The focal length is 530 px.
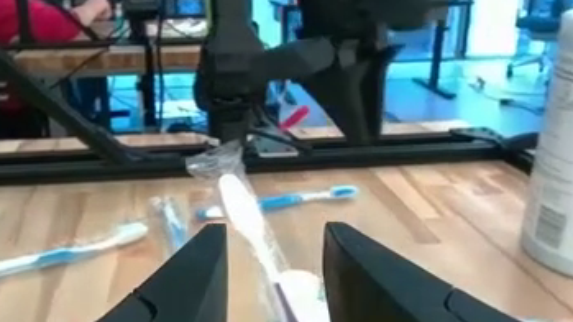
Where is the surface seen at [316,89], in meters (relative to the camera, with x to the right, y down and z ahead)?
(0.022, -0.056, 0.423)

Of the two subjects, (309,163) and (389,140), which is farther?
(389,140)

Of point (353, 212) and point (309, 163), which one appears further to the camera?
point (309, 163)

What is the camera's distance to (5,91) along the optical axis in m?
1.613

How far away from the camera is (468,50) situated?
502.5 centimetres

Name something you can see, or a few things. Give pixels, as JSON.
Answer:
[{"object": "table", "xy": [91, 312]}]

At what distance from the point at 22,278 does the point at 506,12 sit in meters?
5.198

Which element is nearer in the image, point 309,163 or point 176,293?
point 176,293

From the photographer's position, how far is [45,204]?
577 mm

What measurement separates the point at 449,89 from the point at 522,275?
4364 mm

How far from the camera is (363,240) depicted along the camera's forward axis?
98 mm

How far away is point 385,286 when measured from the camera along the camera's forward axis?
78 mm

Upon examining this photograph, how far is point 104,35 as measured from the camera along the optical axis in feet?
5.595

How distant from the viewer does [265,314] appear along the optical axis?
1.340ft

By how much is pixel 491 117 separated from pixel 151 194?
3.697m

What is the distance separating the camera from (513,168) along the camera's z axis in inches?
28.12

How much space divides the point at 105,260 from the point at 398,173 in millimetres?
379

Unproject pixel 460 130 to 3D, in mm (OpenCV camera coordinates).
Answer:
(248, -44, 798)
